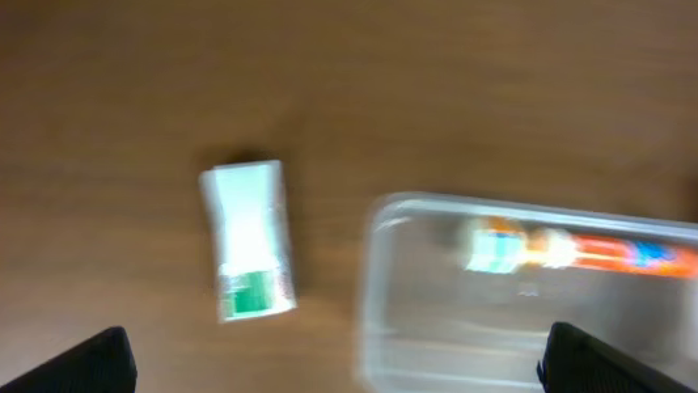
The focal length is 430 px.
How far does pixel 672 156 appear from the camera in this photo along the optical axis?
0.396m

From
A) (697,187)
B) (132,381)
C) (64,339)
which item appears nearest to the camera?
(132,381)

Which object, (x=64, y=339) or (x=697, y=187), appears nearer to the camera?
(x=64, y=339)

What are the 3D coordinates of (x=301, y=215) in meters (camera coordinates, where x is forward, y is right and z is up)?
(0.366, -0.041, -0.016)

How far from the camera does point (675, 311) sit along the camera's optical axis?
388 mm

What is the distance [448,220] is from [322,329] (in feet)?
0.473

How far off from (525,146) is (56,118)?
1.340 feet

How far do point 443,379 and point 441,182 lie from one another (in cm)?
17.1

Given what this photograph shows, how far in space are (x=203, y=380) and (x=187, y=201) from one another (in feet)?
0.497

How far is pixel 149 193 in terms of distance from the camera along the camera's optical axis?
357mm

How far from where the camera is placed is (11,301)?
344mm

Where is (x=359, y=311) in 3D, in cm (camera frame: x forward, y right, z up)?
(36.6, 0.9, -9.9)

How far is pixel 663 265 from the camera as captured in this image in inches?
14.14

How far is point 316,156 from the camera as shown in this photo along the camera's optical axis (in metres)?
0.370

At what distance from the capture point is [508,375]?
373 mm

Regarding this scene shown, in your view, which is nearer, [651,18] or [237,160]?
[237,160]

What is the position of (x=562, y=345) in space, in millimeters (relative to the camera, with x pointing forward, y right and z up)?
(89, 45, -31)

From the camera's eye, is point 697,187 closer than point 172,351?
No

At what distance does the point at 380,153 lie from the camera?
14.73 inches

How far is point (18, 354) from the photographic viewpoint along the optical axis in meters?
0.343

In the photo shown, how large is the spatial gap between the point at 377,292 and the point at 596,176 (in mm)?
227

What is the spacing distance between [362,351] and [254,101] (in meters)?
0.235

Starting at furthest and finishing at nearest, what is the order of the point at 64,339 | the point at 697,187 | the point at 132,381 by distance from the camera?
the point at 697,187 > the point at 64,339 > the point at 132,381
